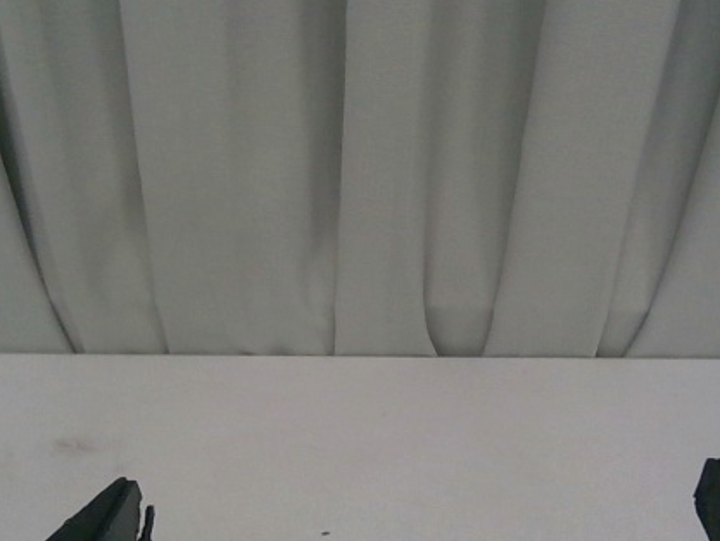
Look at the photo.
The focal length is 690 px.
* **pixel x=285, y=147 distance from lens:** 0.50 meters
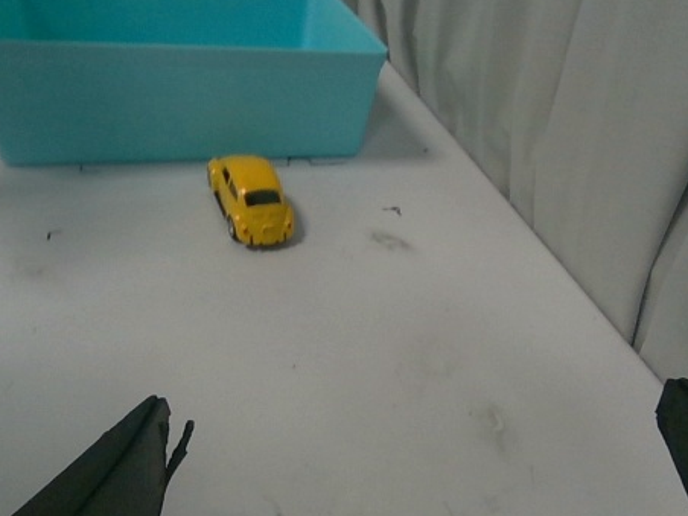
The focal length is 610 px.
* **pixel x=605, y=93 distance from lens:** 0.38 meters
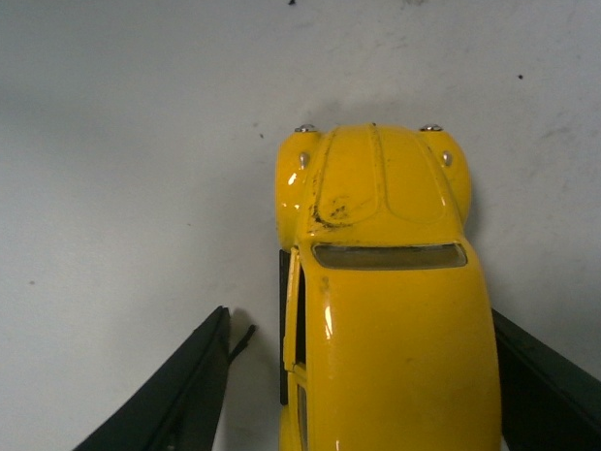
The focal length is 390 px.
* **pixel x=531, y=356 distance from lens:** 0.07 meters
